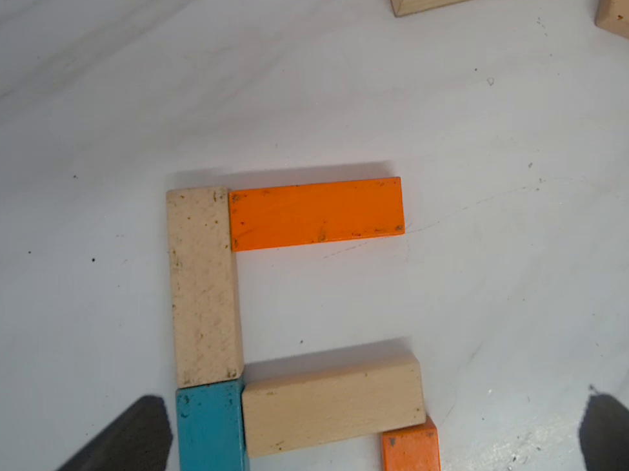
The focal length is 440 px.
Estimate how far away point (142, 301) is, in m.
0.221
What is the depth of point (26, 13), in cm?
22.7
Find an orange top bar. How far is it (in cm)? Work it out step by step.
Position in the image: (299, 214)
Edges: (231, 221), (402, 206)
Span in pixels = √((402 - 231)² + (221 - 206)²) = 172 px
Real span ≈ 8.8 cm
Distance from the camera = focal length × real span / span in pixels = 440 × 8.8 / 172 = 22.5 cm
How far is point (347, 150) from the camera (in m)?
0.243
